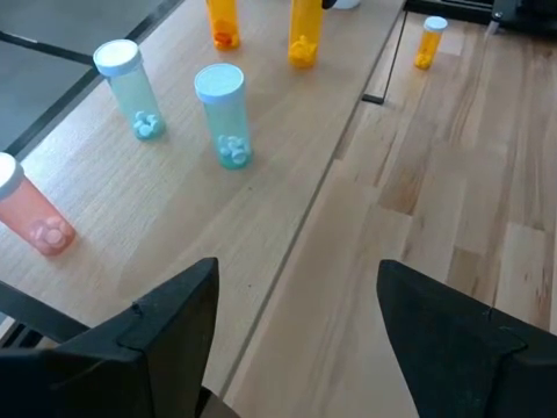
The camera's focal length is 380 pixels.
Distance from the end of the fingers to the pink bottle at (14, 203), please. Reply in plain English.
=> Right now, the pink bottle at (14, 203) is 14.8 cm from the gripper tips.
